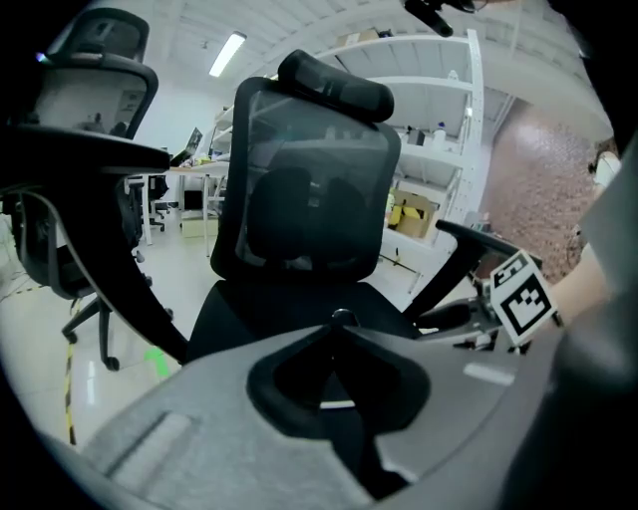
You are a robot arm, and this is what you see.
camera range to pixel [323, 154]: 337 millimetres
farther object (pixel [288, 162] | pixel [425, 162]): pixel [425, 162]
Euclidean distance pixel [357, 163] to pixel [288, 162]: 185 millimetres
